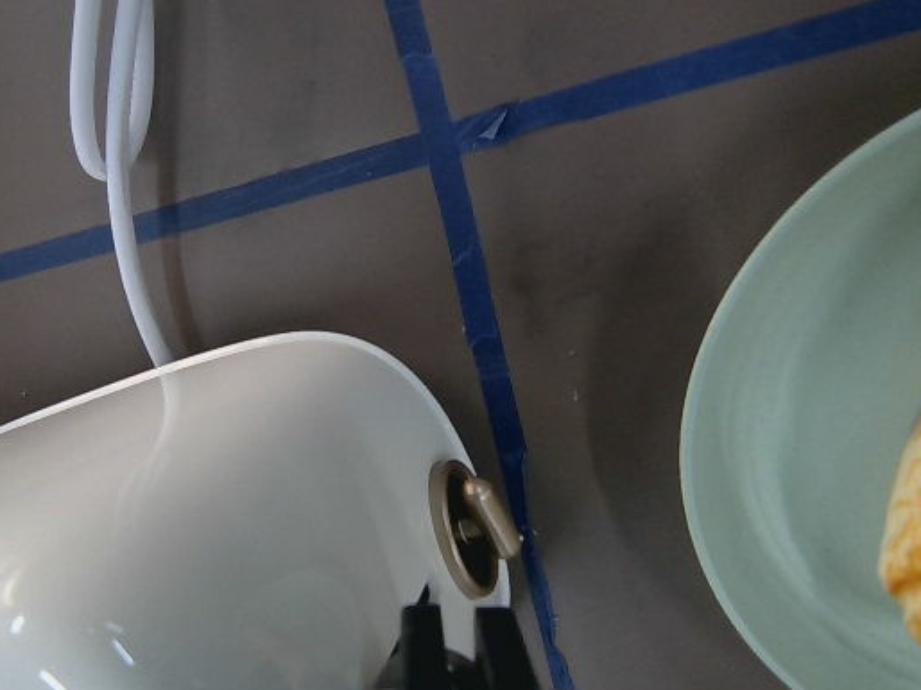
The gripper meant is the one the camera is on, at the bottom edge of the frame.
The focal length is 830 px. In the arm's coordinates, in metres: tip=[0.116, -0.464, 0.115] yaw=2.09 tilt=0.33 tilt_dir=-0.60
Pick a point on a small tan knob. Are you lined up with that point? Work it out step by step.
Small tan knob: at (466, 529)
Where the gripper would land: (537, 456)
Offset right in the picture ≈ -0.013 m
Offset up in the picture ≈ -0.005 m
Picture right, in the arm's axes = (cos(yaw), sin(yaw)) = (cos(2.09), sin(2.09)) = (-0.496, 0.868)
Picture up, in the arm's axes = (-sin(yaw), cos(yaw)) = (-0.868, -0.496)
Move = offset right · picture right + offset up · picture up = -0.013 · (-0.496, 0.868) + (-0.005) · (-0.868, -0.496) = (0.011, -0.009) m
New position = tip + move = (0.116, -0.464) + (0.011, -0.009) = (0.127, -0.473) m
Distance to move = √(0.011² + (-0.009)²) = 0.014 m
Lined up (within 0.02 m)? 0.014 < 0.02, so yes
